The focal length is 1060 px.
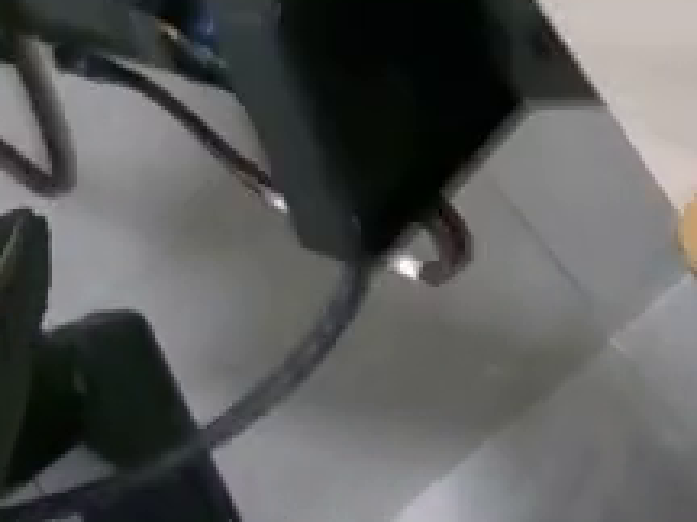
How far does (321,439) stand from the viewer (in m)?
0.881

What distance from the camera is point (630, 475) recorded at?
0.832m

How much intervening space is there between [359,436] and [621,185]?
30.0cm

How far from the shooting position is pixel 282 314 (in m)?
0.787

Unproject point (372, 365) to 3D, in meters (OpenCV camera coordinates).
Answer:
(0.020, 0.084, 0.847)

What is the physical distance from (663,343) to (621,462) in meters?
0.107

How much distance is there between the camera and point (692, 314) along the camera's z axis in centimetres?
87.3

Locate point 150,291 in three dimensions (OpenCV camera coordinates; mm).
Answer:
(-138, 21, 745)

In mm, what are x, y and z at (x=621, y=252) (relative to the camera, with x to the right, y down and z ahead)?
(221, -7, 846)

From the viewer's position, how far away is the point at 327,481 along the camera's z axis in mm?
911

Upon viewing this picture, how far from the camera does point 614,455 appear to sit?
852 millimetres

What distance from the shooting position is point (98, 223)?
0.698 metres

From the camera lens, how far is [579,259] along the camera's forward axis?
83.6cm

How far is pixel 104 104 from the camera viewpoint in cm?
65.2
